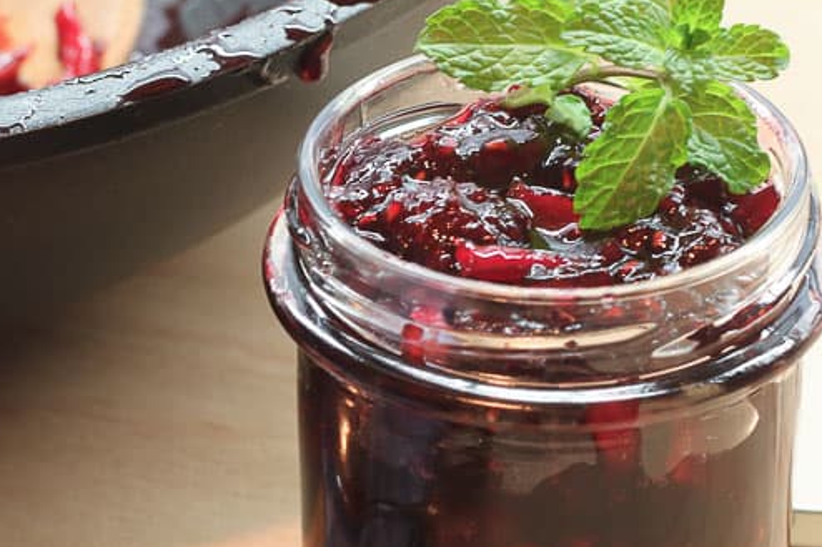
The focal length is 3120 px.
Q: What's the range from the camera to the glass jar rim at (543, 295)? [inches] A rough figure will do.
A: Looks like 14 inches.
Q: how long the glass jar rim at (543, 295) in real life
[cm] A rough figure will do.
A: That's around 6 centimeters.
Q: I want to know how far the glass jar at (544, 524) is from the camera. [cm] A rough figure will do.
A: 39 centimeters, roughly.
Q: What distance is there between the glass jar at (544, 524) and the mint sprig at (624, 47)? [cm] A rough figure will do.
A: Best guess: 6 centimeters.
